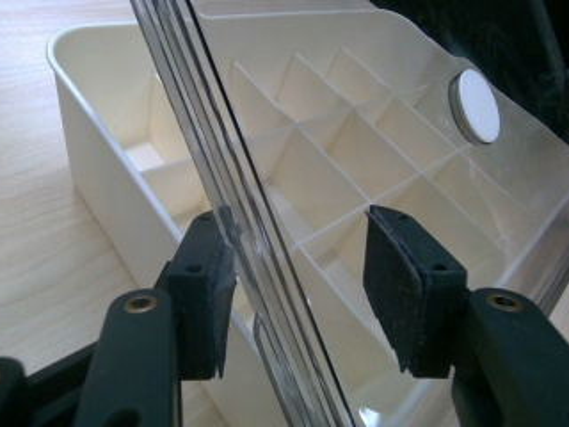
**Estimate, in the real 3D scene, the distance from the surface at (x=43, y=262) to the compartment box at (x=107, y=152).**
84 millimeters.

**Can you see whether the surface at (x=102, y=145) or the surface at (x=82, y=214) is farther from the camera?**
The surface at (x=82, y=214).

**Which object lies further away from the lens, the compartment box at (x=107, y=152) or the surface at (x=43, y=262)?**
The surface at (x=43, y=262).

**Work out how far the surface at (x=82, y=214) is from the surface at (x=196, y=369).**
154 millimeters.

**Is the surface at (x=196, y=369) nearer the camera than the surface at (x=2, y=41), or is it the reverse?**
The surface at (x=196, y=369).

